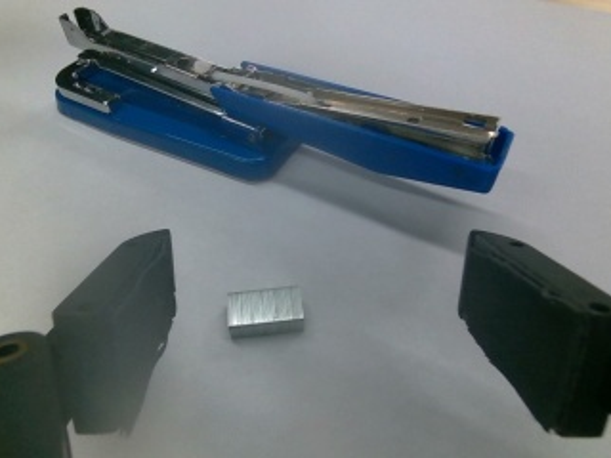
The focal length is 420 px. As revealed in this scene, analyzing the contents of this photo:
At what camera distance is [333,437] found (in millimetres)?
114

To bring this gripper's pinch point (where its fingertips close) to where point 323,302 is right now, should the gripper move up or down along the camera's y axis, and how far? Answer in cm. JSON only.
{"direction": "down", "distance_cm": 1.8}

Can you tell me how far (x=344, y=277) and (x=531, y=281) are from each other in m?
0.076

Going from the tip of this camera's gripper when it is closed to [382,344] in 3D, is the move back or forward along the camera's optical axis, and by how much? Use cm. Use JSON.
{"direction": "forward", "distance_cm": 1.8}

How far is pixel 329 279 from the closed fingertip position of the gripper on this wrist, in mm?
35

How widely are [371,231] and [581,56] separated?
0.593ft

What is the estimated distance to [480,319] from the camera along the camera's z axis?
8.9 centimetres

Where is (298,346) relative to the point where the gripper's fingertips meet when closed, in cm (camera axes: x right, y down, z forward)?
(-0.4, 3.0, 1.7)

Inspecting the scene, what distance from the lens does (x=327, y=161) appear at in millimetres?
185

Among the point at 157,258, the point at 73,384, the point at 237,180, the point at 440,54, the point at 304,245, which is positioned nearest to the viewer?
the point at 73,384

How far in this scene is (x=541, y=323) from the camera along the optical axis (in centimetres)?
7.2

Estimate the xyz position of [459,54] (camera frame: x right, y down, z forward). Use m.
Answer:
(0.088, -0.101, 0.243)

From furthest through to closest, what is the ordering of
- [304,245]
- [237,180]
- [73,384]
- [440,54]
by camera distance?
1. [440,54]
2. [237,180]
3. [304,245]
4. [73,384]

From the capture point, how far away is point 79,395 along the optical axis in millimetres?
62

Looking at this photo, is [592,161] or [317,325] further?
[592,161]

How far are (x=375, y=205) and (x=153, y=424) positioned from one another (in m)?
0.110

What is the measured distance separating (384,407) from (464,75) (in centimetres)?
18.4

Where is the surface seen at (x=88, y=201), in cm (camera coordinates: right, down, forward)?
(-9.2, -1.2, 16.9)

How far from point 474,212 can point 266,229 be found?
8.1 cm

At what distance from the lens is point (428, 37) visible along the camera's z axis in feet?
0.843

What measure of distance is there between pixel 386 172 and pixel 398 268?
0.035m

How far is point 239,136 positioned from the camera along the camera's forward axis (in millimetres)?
174

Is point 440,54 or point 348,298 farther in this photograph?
point 440,54

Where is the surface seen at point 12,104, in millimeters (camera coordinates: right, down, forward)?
(-161, -69, 216)

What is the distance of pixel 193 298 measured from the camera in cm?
14.1

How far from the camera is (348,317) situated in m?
0.137

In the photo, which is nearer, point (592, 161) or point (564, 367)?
point (564, 367)
